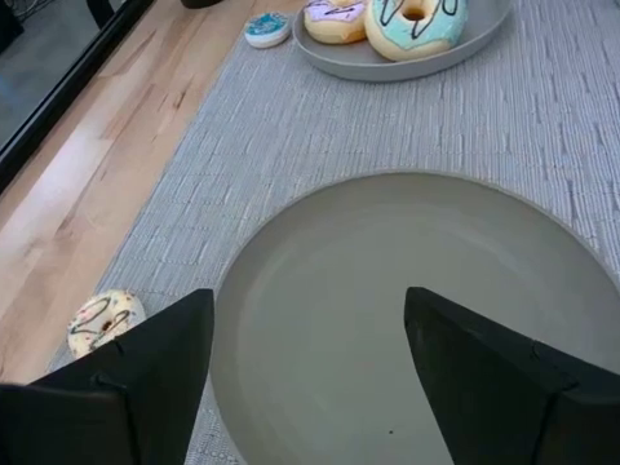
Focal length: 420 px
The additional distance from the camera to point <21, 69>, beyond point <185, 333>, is 97.4 inches.
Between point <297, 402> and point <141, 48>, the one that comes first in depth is point <297, 402>.
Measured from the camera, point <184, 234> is 11.8 inches away.
